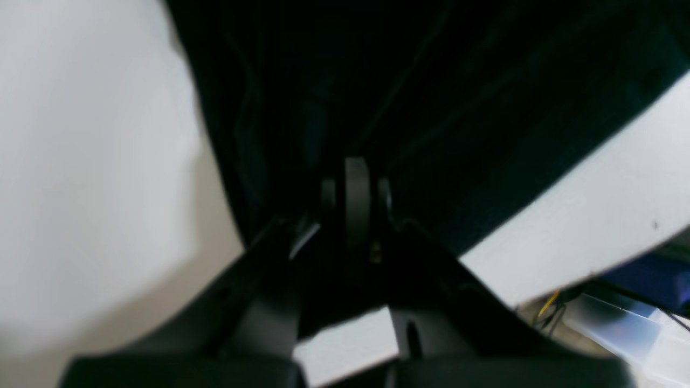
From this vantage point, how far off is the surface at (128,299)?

Approx. 12.1 cm.

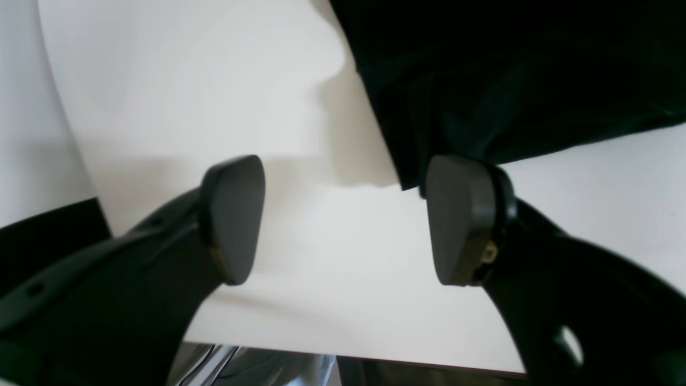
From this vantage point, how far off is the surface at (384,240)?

Approx. 20.6 cm.

